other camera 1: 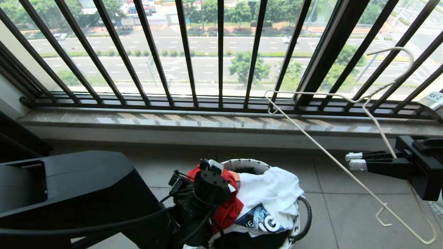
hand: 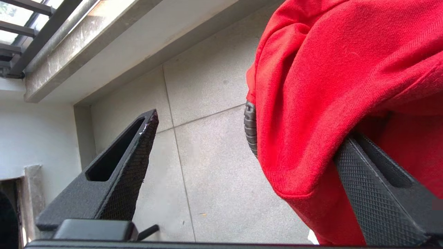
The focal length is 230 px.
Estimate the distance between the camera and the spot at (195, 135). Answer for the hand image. 75.4 cm
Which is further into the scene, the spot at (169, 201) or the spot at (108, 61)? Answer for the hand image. The spot at (169, 201)
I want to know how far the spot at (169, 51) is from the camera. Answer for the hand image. 72.7 cm
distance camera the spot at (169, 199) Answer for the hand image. 85.9 cm
